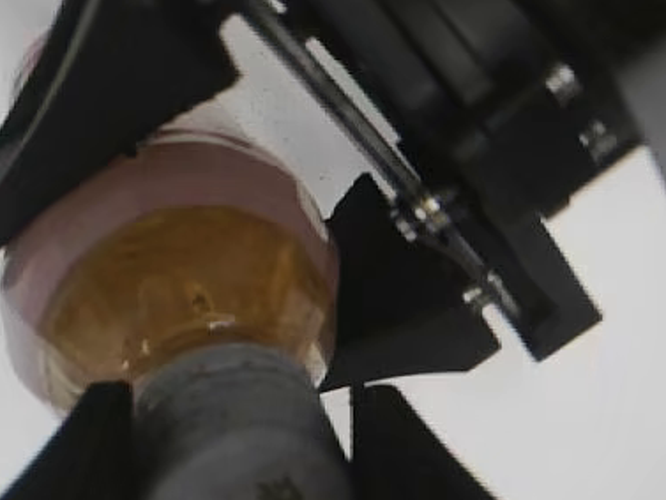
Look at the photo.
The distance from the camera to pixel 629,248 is 39.8 cm.
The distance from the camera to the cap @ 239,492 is 10.5 cm.
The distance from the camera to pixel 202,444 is 10.3 cm.
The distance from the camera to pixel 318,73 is 16.0 cm.
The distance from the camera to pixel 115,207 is 13.7 cm.
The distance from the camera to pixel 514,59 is 13.0 cm.
